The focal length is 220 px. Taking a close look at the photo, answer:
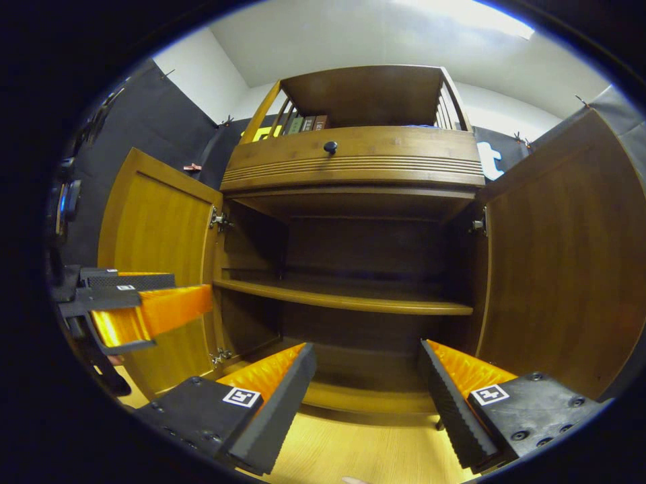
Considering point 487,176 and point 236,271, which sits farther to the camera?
point 487,176

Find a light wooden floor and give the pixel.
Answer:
[363,450]

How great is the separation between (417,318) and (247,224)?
0.64 metres

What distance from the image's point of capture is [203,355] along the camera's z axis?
0.40 metres

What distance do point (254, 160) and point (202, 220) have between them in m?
0.19

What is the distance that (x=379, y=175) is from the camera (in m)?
0.35

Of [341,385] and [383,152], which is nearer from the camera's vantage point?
[383,152]

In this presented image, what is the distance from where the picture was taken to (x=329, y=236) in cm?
74.7

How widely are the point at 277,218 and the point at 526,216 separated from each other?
0.68 metres

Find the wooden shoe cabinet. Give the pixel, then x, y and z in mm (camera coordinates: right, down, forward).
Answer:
(356,161), at (58, -171, 375)

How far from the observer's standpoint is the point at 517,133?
0.78 meters

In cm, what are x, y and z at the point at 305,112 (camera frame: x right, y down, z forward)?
(-11.0, -64.1, 79.1)

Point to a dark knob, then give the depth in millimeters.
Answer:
[330,145], 379 millimeters

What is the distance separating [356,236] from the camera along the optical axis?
71.9 centimetres

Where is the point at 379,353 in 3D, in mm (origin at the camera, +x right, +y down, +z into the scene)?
(183, 453, 656)

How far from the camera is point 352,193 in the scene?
38.5cm

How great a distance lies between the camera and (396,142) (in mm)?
358

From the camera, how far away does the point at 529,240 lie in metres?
0.16

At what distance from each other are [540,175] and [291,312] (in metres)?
0.83

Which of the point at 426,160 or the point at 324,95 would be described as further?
the point at 324,95
